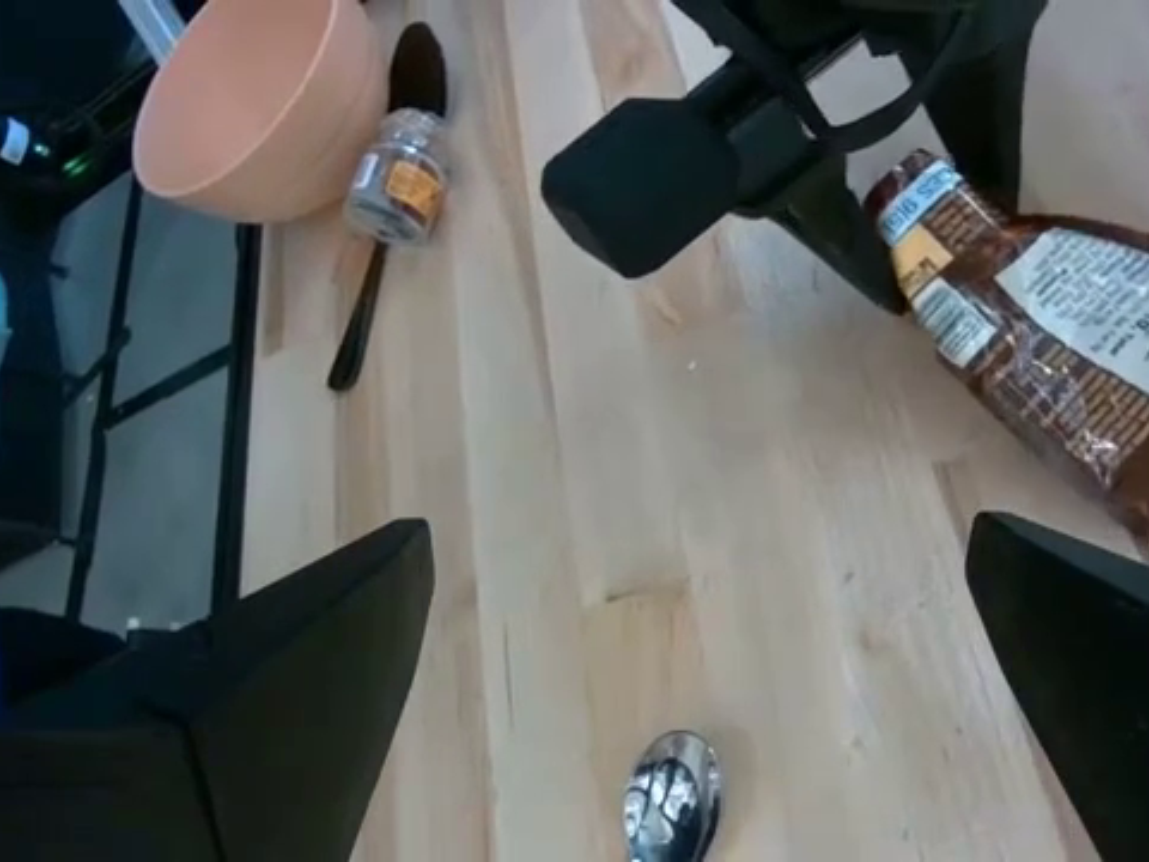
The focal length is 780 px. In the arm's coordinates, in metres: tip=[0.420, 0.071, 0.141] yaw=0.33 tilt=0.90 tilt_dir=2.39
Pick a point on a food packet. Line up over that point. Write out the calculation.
Food packet: pixel (1123, 343)
Going straight down, the gripper lands at: (938, 660)
Offset right in the image ~ 0.064 m
Offset up in the image ~ 0.079 m
Image right, in the arm's axes = (cos(yaw), sin(yaw)) = (cos(0.33), sin(0.33)) = (0.946, 0.324)
Image up, in the arm's axes = (-sin(yaw), cos(yaw)) = (-0.324, 0.946)
Move = offset right * image right + offset up * image up = 0.064 * (0.946, 0.324) + 0.079 * (-0.324, 0.946) = (0.035, 0.095) m
Target = tip + move = (0.420, 0.071) + (0.035, 0.095) = (0.455, 0.166) m
Length of the move = sqrt(0.035**2 + 0.095**2) = 0.101 m
Lined up before moving (within 0.02 m)? 0.101 >= 0.02, so no
